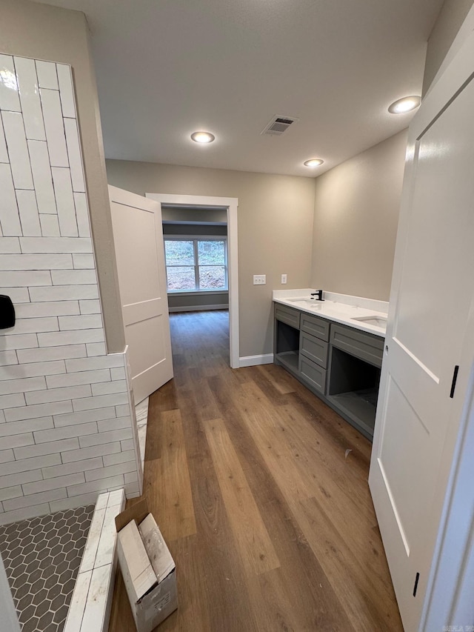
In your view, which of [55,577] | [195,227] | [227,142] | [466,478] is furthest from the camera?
[195,227]

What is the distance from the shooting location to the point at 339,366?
2.34 m

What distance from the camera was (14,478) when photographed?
130 cm

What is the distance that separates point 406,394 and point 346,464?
0.97 metres

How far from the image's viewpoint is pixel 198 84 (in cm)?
153

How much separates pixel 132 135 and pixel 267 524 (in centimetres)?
293

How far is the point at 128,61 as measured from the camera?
4.49 feet

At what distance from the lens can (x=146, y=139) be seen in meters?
2.16

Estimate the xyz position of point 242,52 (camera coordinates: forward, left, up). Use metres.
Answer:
(1.32, -0.03, 1.39)

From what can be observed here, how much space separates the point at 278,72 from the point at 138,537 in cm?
251

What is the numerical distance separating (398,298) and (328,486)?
1.24m

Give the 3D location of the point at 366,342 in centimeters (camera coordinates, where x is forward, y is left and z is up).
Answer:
(186, -97, -20)

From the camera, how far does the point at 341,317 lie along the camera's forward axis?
2.17 m

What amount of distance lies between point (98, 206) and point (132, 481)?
5.13ft

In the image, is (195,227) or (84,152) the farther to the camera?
(195,227)

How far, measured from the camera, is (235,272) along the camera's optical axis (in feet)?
10.00

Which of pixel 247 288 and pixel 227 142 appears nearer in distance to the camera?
pixel 227 142

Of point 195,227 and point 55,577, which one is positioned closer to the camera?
point 55,577

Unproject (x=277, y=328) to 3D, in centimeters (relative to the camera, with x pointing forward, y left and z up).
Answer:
(334, -54, -17)

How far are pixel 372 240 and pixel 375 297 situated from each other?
553mm

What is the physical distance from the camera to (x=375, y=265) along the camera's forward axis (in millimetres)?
2418

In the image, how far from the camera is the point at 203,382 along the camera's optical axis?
117 inches

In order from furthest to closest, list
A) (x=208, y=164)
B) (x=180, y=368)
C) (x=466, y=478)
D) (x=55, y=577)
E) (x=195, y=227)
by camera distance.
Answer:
(x=195, y=227) → (x=180, y=368) → (x=208, y=164) → (x=55, y=577) → (x=466, y=478)
